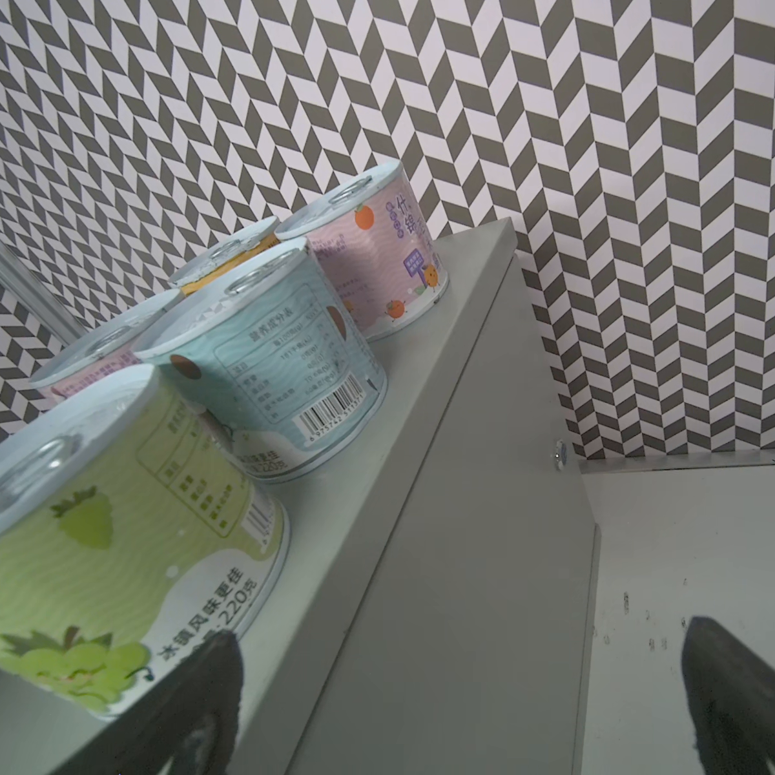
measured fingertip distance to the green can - 77 millimeters
